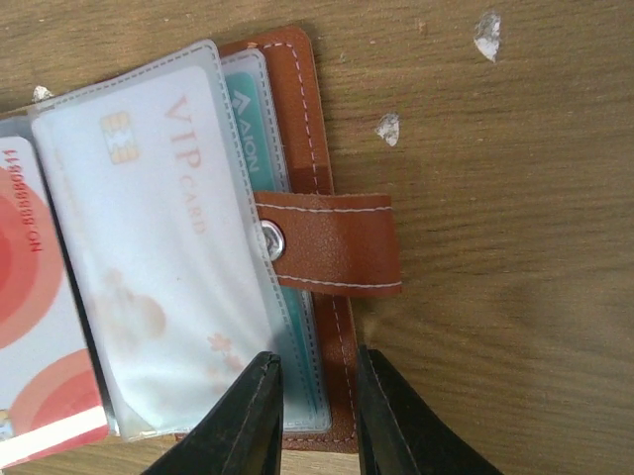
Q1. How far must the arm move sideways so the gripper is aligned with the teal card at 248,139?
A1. 1.6 centimetres left

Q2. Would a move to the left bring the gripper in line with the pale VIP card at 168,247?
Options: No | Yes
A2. Yes

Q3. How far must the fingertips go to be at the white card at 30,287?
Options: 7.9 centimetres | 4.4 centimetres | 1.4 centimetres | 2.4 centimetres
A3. 7.9 centimetres

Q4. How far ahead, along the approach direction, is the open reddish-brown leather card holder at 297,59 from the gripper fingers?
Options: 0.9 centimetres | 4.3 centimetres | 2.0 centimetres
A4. 2.0 centimetres

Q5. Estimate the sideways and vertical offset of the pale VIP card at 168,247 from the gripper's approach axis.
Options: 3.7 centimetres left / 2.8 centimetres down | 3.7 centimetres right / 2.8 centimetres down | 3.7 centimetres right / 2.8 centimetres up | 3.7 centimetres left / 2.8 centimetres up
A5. 3.7 centimetres left / 2.8 centimetres up

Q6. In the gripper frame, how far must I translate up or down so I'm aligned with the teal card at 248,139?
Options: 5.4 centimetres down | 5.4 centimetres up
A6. 5.4 centimetres up

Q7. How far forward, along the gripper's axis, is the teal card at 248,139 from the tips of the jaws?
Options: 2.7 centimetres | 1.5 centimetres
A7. 1.5 centimetres

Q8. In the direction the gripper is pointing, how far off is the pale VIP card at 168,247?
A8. 1.2 centimetres

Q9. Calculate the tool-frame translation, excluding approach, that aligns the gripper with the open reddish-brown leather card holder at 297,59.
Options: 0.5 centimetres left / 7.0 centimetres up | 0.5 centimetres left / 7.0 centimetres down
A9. 0.5 centimetres left / 7.0 centimetres up

